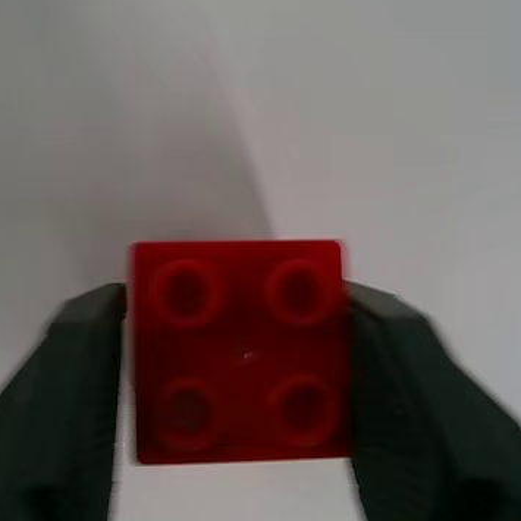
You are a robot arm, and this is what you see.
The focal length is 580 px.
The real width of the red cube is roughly 3.0 cm.
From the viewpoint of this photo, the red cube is 8.2 cm away.
